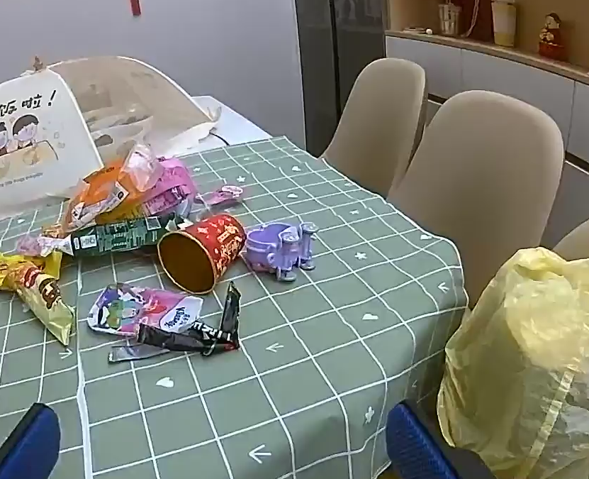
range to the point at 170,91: 36.9 in
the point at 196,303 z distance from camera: 16.1 in
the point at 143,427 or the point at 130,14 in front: The point at 143,427
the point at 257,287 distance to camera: 17.9 in
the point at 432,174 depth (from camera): 39.2 in
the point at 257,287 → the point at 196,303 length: 2.9 in
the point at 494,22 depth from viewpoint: 48.3 in
